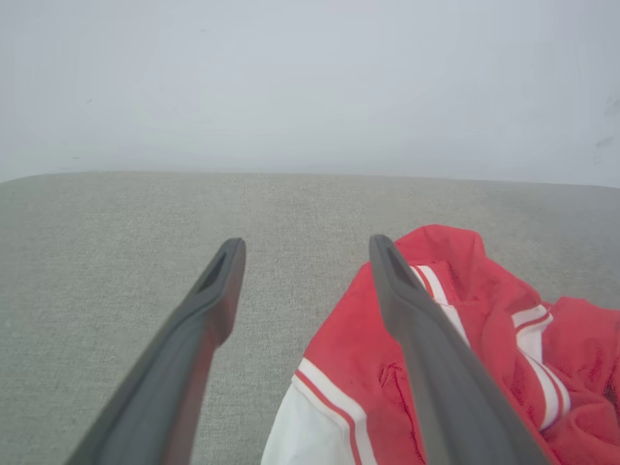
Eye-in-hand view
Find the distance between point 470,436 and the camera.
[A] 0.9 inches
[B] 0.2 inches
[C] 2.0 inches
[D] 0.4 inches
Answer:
C
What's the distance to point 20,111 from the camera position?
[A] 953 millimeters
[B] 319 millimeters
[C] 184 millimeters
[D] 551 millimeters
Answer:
D
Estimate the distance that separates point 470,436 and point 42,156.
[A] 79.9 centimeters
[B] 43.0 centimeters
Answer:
A
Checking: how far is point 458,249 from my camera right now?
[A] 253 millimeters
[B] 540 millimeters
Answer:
A
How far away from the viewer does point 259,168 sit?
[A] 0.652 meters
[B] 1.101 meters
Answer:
A
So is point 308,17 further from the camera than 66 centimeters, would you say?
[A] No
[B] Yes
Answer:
A
